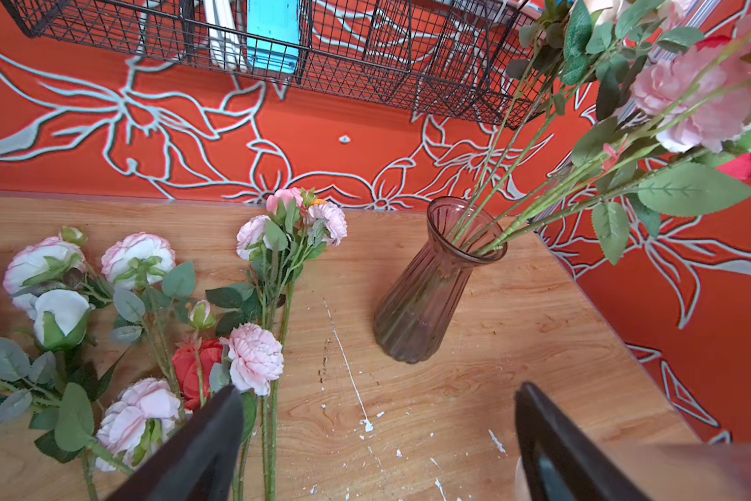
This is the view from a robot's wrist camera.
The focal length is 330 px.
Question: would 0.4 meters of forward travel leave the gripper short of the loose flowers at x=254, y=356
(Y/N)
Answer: N

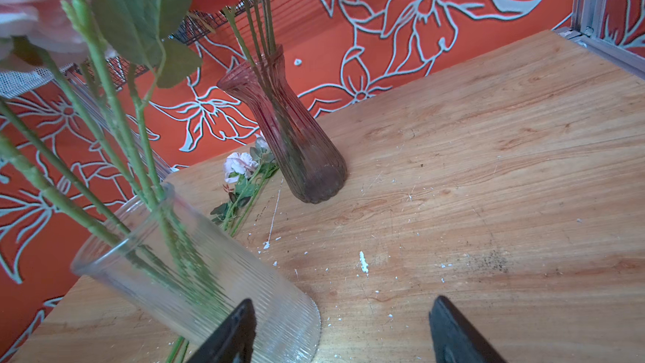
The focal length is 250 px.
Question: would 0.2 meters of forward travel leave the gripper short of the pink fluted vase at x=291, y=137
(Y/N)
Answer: Y

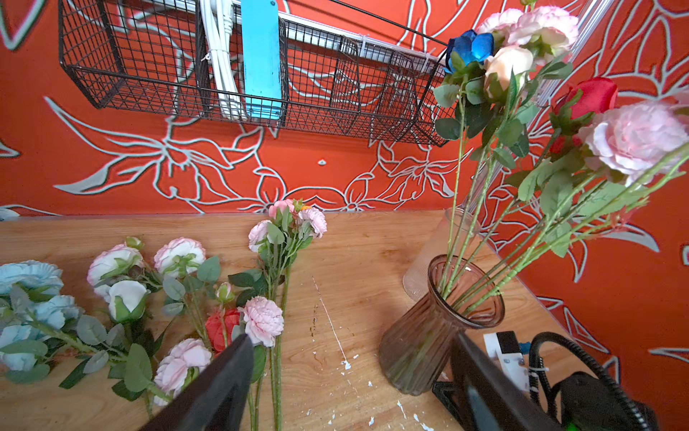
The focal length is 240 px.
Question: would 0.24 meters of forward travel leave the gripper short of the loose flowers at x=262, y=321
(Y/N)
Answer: N

